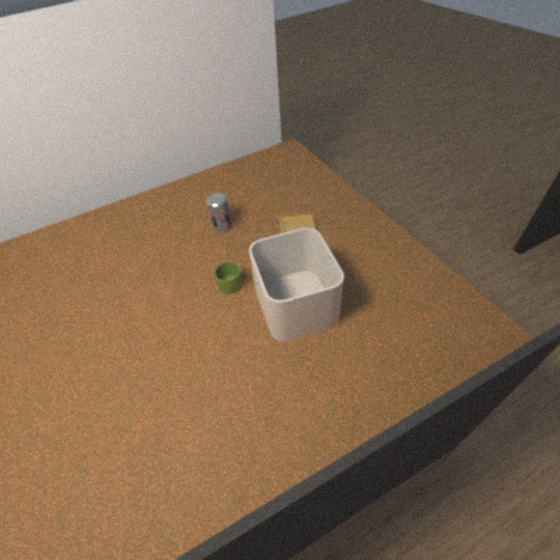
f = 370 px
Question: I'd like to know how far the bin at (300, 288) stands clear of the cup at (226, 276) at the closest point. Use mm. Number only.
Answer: 44

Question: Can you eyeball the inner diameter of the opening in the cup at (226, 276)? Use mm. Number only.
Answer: 68

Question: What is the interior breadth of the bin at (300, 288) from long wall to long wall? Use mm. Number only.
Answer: 179

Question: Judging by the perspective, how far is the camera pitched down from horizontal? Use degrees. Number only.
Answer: 50

